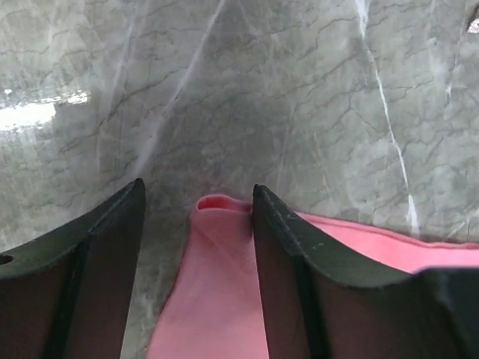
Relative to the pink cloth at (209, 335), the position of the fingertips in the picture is higher.
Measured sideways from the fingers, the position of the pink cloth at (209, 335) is 5 millimetres right.
